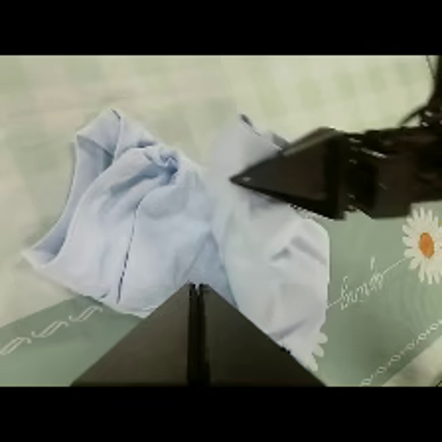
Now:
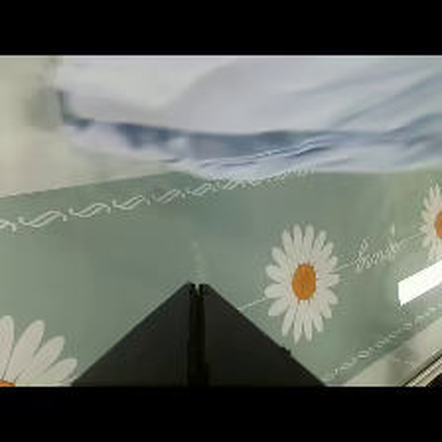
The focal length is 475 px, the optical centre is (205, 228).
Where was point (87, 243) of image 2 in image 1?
[88, 339]
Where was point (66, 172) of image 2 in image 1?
[62, 289]
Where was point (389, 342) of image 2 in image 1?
[391, 365]
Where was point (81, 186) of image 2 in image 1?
[76, 296]
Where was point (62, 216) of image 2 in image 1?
[64, 323]
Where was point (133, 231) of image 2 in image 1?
[124, 322]
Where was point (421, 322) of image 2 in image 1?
[423, 340]
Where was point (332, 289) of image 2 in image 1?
[319, 329]
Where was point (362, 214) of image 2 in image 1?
[337, 256]
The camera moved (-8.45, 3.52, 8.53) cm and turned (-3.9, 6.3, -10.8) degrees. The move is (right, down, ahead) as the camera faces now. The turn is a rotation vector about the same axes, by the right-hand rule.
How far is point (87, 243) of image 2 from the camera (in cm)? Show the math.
In image 1: (88, 339)
Lens distortion: small
Without the rotation = (88, 339) rotated by (3.9, -6.3, 10.8) degrees = (16, 280)
Disparity in x = 16 − 87 = -71 px
Pixels from centre = 16 − 205 = -189 px
Depth = (focal length × move right − pixels from centre × move ahead) ÷ disparity = (475 × (-8.45) − (-189) × 8.53) ÷ (-71) = (-4013.75 − (-1612.17)) ÷ (-71) = -2401.58 ÷ (-71) = 33.8 cm
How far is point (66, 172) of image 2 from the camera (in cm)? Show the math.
In image 1: (62, 289)
Lens distortion: small
Without the rotation = (62, 289) rotated by (3.9, -6.3, 10.8) degrees = (-2, 225)
Disparity in x = -2 − 66 = -68 px
Pixels from centre = -2 − 205 = -207 px
Depth = (focal length × move right − pixels from centre × move ahead) ÷ disparity = (475 × (-8.45) − (-207) × 8.53) ÷ (-68) = (-4013.75 − (-1765.71)) ÷ (-68) = -2248.04 ÷ (-68) = 33.1 cm
